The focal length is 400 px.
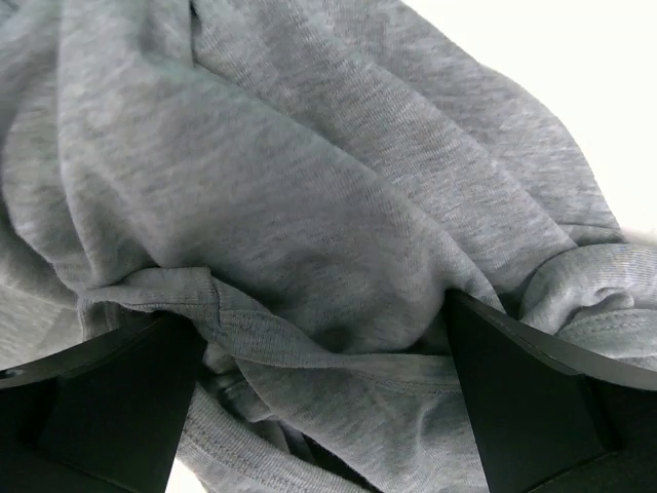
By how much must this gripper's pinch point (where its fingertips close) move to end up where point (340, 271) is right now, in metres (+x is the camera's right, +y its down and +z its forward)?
(0.004, -0.012, -0.030)

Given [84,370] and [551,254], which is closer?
[84,370]

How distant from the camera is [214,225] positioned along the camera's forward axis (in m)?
0.108

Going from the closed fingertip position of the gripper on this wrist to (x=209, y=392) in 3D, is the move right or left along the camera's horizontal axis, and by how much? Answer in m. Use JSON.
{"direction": "left", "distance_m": 0.038}

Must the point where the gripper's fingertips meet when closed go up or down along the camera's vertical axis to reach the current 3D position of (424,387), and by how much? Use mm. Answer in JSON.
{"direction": "down", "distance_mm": 26}

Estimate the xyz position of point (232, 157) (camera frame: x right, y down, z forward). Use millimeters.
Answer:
(-25, -24, 103)

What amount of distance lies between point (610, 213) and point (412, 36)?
0.296ft

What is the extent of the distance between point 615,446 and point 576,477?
16 mm

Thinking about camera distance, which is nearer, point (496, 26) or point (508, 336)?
point (508, 336)

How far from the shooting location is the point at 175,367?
114 millimetres

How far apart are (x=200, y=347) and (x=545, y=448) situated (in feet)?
0.343

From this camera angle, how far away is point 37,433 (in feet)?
0.206

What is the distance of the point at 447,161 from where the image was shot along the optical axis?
11.7cm

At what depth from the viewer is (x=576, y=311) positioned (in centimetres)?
12.9

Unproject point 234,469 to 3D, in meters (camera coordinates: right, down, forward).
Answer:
(-0.031, 0.069, 0.127)

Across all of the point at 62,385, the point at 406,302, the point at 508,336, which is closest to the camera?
the point at 62,385

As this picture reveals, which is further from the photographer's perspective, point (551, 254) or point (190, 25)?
point (551, 254)

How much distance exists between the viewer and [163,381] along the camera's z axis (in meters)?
0.107

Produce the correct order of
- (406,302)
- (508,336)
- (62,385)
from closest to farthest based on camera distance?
1. (62,385)
2. (508,336)
3. (406,302)

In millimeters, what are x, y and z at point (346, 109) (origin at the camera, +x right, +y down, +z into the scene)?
(4, -40, 111)

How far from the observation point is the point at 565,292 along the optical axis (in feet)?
0.407

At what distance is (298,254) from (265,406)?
0.053 metres

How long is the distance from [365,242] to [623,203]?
0.102 m

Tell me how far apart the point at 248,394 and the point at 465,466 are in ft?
0.250

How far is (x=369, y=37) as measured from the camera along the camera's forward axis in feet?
0.359

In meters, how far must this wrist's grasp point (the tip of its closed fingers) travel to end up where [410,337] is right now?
0.036

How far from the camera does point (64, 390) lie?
0.068m
